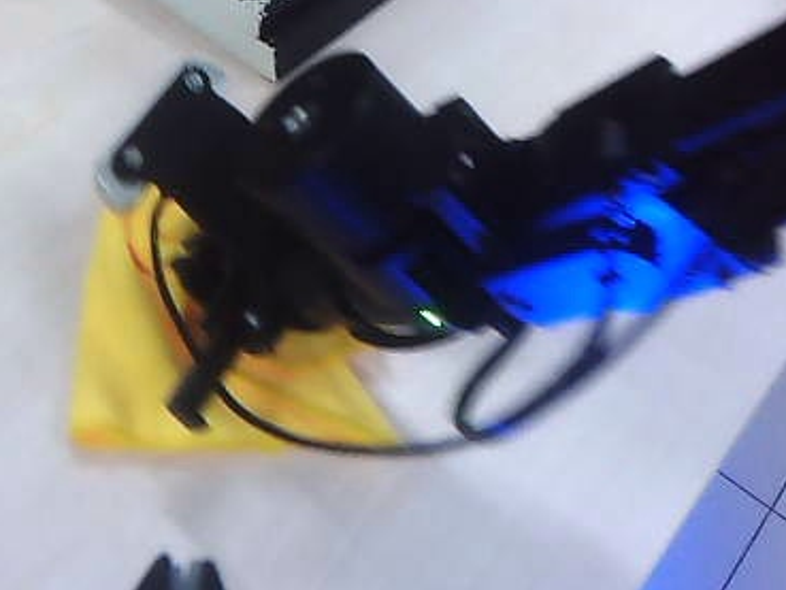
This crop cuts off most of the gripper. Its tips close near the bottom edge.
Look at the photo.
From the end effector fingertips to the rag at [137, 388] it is 373 mm.
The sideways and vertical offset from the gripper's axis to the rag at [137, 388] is 60 mm left and 227 mm down.
